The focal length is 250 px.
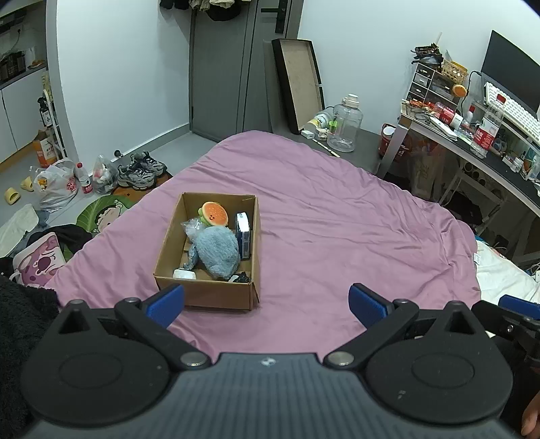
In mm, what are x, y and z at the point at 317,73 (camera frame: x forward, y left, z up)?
(1098, -256, 774)

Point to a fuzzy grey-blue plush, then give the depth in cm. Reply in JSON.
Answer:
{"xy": [218, 251], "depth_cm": 42.8}

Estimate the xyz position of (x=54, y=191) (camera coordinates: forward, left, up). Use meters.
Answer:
(1.024, 1.199, 0.189)

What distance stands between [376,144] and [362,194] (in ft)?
1.68

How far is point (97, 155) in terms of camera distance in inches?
47.86

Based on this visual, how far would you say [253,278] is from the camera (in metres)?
0.36

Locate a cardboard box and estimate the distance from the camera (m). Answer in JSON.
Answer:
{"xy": [206, 292], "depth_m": 0.367}

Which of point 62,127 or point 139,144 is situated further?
point 139,144

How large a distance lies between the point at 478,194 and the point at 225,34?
1.70 meters

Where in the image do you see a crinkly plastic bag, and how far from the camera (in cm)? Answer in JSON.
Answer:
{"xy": [192, 227], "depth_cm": 48.3}

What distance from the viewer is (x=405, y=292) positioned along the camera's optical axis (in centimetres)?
46.8

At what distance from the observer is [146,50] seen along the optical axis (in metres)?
1.11

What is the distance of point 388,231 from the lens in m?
0.59

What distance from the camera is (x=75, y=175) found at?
115.4 centimetres

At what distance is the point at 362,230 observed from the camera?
585 mm

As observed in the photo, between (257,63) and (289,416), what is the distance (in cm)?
155.4

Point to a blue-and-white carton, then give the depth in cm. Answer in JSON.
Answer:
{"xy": [244, 233], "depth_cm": 44.6}

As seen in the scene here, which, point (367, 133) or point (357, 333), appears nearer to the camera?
point (357, 333)

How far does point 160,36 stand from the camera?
1.13m

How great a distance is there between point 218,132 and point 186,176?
1.18 m

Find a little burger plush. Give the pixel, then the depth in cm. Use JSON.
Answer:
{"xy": [214, 213], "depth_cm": 48.1}

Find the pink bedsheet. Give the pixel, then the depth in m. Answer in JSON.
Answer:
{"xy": [338, 219], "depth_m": 0.608}

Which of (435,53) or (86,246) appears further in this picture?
(435,53)
